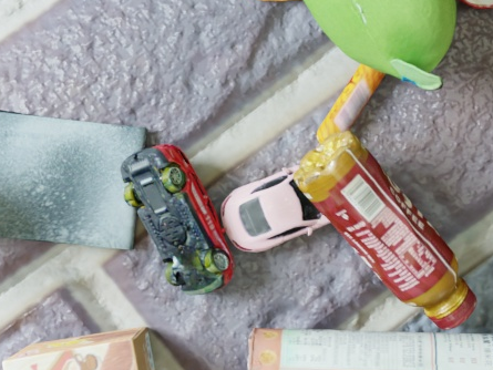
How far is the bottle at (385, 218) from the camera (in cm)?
77.5
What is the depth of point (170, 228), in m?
0.751
